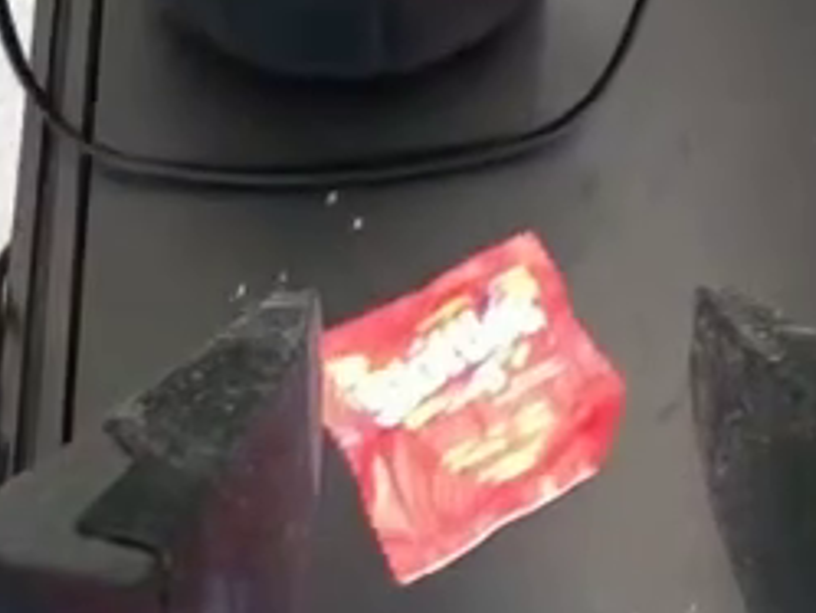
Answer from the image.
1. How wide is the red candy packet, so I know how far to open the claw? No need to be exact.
About 0.08 m.
